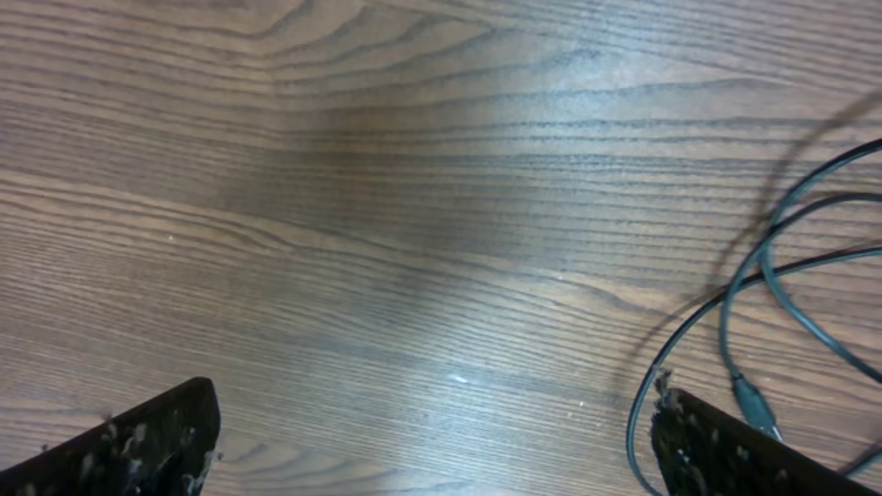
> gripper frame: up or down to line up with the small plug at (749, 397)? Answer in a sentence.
For pointing at the small plug at (749, 397), the required vertical shift in the gripper's frame is down.
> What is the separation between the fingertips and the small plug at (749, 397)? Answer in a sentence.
The straight-line distance between the gripper tips and the small plug at (749, 397) is 27.1 cm.
